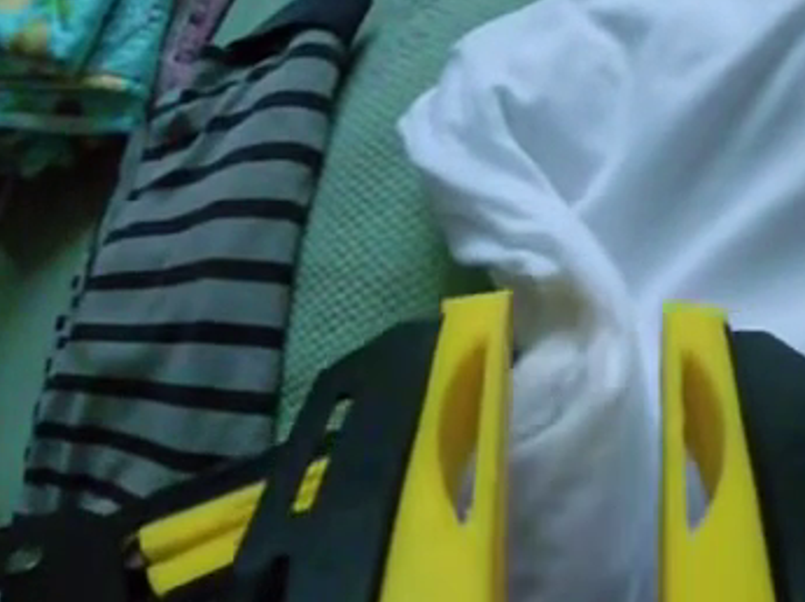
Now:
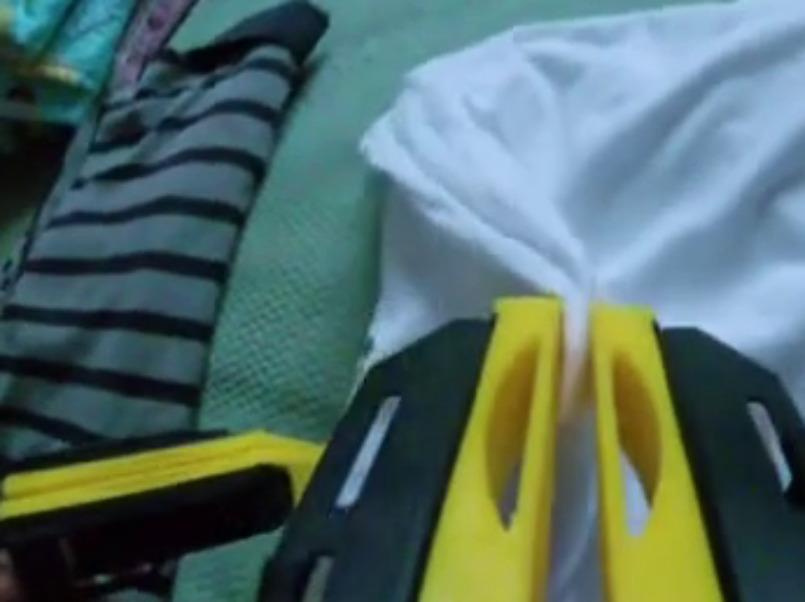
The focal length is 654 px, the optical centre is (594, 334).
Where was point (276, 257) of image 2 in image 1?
[342, 252]
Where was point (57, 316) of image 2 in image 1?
[126, 331]
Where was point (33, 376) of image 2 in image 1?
[109, 394]
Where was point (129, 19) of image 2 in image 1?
[170, 19]
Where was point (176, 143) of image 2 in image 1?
[226, 143]
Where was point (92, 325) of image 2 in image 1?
[162, 338]
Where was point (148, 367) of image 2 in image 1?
[221, 379]
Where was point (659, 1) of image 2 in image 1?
out of view
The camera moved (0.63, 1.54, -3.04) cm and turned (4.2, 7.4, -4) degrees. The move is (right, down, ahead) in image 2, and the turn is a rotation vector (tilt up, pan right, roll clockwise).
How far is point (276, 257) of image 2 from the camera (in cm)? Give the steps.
In image 1: (342, 252)
Lens distortion: too large to triangulate
Depth ≈ 37.8 cm
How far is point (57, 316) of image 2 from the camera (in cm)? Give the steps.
In image 1: (126, 331)
Lens distortion: too large to triangulate
Depth ≈ 37.9 cm
